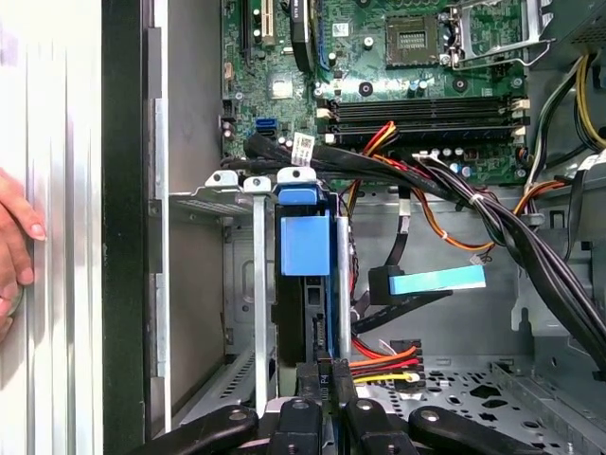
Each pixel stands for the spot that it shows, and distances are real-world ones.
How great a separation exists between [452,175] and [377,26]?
14.9 cm

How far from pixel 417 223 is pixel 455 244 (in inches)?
1.46

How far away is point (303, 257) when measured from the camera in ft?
0.544

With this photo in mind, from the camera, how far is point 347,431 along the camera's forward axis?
106 millimetres

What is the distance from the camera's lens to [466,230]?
0.308m

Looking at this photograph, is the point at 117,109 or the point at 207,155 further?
the point at 207,155

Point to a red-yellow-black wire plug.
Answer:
[388, 356]

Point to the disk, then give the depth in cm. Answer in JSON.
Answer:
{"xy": [305, 248], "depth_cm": 16.6}

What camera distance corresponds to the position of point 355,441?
0.314 ft

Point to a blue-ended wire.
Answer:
[435,281]

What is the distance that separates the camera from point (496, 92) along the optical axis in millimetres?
294

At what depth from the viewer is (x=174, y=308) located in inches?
8.44

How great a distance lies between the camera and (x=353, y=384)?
130mm

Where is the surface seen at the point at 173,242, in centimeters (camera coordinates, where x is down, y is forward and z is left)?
(0.6, 21.9, 7.4)

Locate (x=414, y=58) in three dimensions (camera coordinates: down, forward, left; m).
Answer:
(-0.139, 0.300, -0.091)

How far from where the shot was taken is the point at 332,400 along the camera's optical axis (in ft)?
0.460

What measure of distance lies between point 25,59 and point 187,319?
1.025 feet

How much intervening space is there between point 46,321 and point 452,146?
1.268ft

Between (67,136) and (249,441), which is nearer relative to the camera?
(249,441)

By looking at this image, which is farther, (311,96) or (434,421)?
(311,96)
